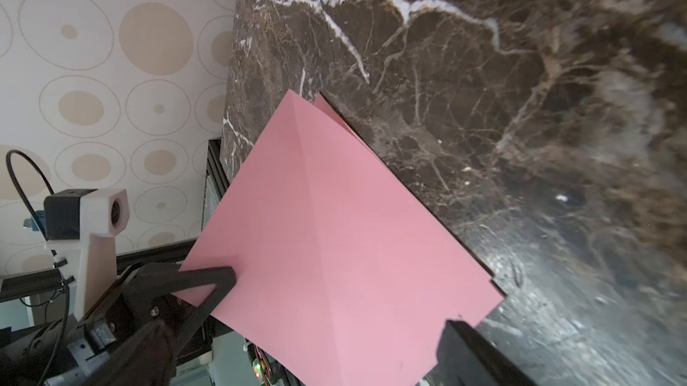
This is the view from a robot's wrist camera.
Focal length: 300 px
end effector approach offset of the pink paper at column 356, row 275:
104 mm.
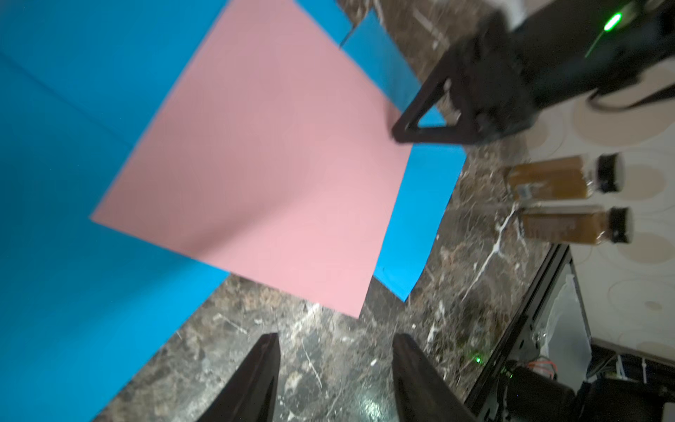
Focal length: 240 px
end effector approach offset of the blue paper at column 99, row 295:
30 mm.
